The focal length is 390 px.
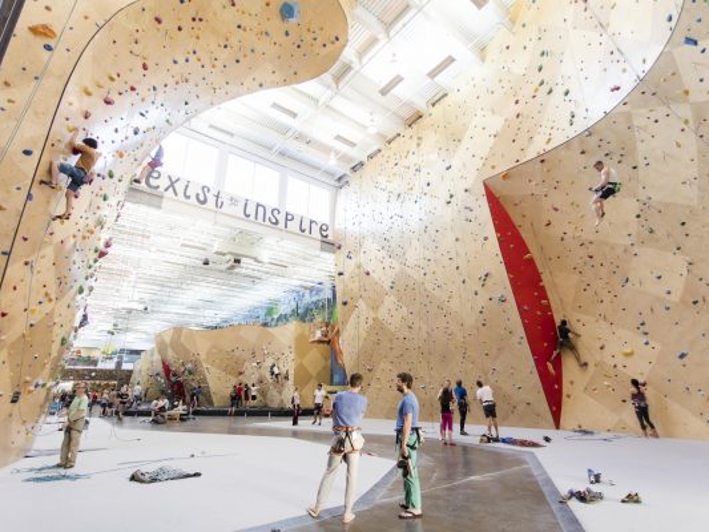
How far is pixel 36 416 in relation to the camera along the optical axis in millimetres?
6324

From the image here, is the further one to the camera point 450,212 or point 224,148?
point 224,148

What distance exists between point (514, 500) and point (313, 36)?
21.4 feet

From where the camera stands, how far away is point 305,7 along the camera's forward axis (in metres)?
5.61

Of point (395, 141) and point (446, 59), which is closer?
point (446, 59)

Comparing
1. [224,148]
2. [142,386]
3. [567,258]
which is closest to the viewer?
[567,258]

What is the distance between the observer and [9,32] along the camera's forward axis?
1.46 m

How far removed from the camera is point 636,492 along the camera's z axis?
3.43m

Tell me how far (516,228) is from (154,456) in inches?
342

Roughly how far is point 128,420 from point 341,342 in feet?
25.8

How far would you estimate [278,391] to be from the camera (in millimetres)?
19021

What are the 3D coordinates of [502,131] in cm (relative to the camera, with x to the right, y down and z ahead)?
(363, -331, 955)

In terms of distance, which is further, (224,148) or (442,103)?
(224,148)

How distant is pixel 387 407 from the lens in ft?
43.3

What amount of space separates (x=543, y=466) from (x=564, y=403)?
461 centimetres

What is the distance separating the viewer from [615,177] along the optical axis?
6.61m

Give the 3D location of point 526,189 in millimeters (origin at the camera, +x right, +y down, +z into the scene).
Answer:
(3984, -1773, 9006)

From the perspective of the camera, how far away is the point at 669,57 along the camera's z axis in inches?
236

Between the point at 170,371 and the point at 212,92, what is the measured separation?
19129 mm

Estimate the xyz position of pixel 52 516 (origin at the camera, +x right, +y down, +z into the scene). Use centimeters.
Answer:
(-248, 206, 333)

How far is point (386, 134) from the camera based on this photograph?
50.2 feet

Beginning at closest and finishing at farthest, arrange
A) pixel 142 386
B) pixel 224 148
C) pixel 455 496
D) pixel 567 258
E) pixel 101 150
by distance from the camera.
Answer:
pixel 455 496, pixel 101 150, pixel 567 258, pixel 224 148, pixel 142 386

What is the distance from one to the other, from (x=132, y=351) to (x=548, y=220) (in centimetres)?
4234
